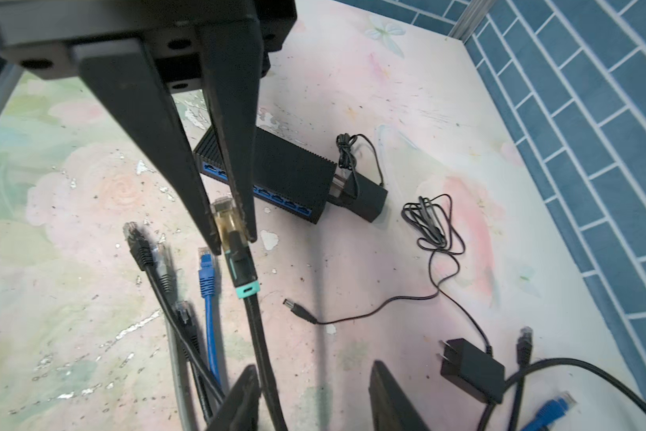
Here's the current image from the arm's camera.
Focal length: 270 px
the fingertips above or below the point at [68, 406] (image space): above
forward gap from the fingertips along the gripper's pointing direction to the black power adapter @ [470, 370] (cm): 10
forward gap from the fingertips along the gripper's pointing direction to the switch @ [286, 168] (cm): 22
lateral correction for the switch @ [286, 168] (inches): left by 1
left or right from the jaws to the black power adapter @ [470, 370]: right
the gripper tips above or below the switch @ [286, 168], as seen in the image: below
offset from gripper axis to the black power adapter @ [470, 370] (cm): right by 15, down by 14
